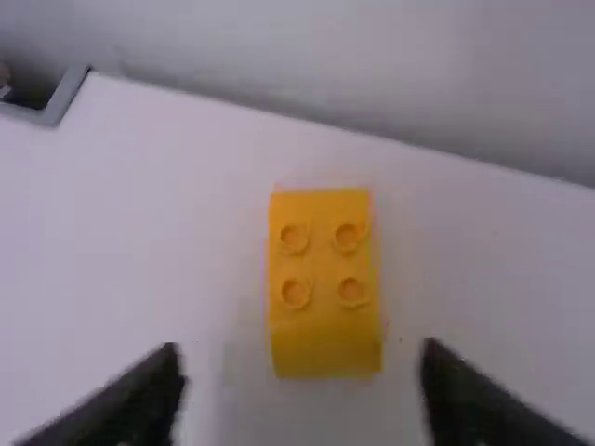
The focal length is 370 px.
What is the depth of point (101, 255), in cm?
13.6
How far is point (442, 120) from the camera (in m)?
0.16
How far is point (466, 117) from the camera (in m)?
0.15
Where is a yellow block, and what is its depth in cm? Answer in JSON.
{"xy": [325, 325], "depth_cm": 10.3}
